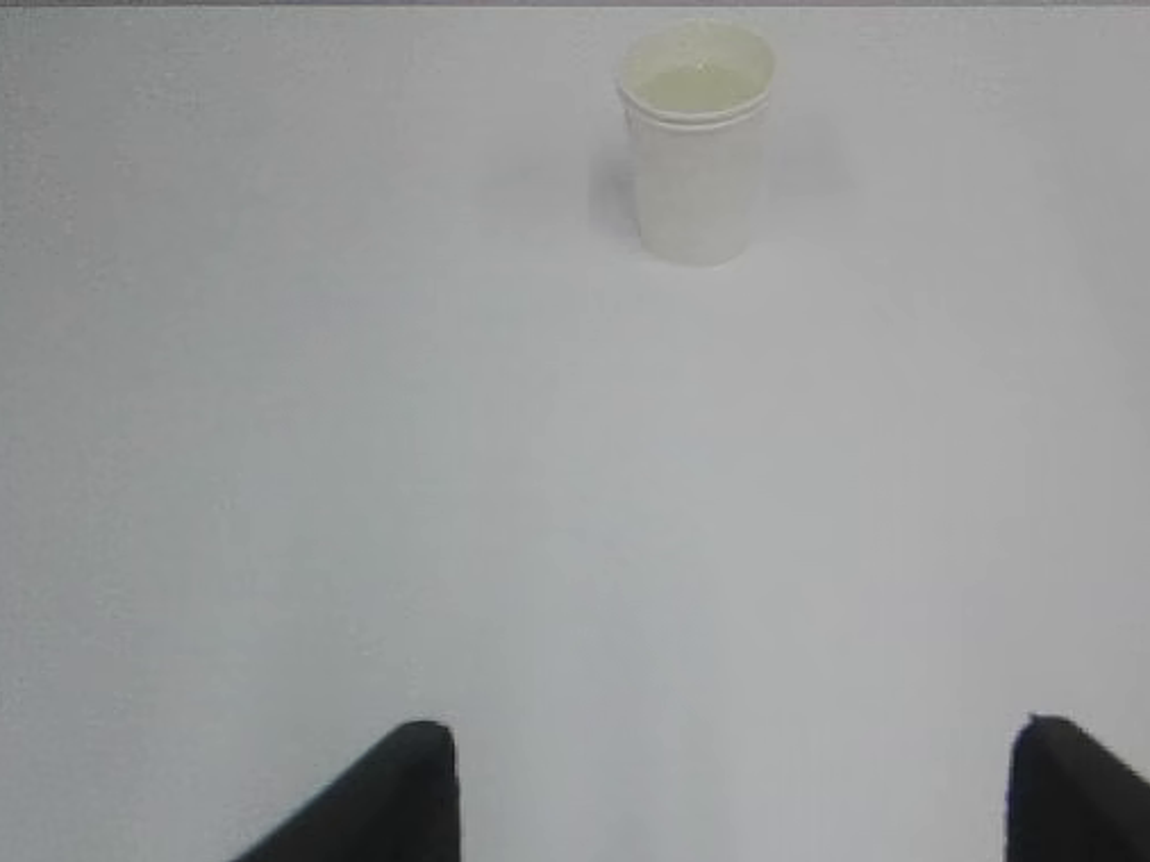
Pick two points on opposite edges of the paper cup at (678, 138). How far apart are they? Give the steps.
True size ≈ 5.7 cm
Endpoints: (628, 131), (759, 151)
Size in the image = √((759 - 628)² + (151 - 131)²) = 133 px
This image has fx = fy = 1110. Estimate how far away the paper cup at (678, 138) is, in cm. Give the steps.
Distance = focal length · true size / size in the image = 1110 · 5.7 / 133 = 47.6 cm
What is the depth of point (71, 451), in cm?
44.6
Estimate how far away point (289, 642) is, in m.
0.395
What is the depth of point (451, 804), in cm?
11.6
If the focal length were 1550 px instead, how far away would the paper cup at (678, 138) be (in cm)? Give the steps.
Distance = focal length · true size / size in the image = 1550 · 5.7 / 133 = 66.4 cm
